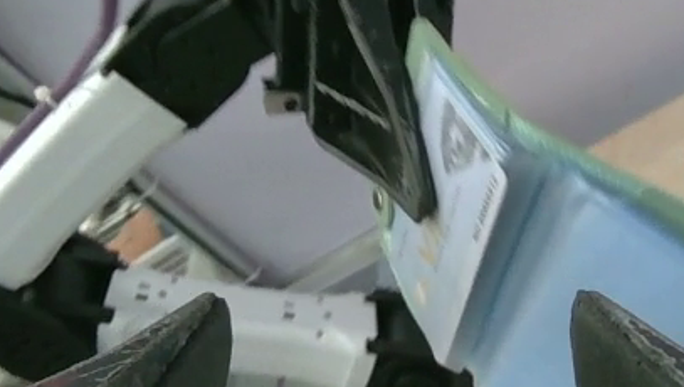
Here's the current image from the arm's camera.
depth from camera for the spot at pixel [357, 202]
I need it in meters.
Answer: 0.884 m.
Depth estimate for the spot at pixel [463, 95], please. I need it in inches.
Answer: 8.5 in.
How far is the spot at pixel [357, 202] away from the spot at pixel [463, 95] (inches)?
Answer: 26.3 in.
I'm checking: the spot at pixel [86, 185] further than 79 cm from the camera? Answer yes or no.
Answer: No.
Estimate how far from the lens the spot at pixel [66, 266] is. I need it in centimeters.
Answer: 51.3 cm.
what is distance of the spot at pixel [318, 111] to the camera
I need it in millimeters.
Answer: 293 mm.
